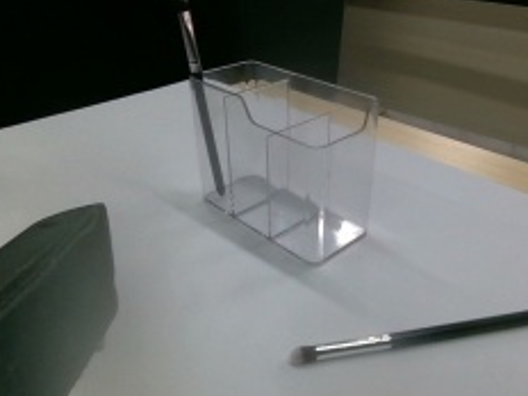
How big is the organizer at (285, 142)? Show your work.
Real size ≈ 12.3 cm
Edge pixels: (273, 241), (287, 70)
Size in pixels = √((287 − 273)² + (241 − 70)²) = 172 px
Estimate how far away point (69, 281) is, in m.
0.07
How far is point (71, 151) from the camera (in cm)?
47.4
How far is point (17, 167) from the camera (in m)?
0.44
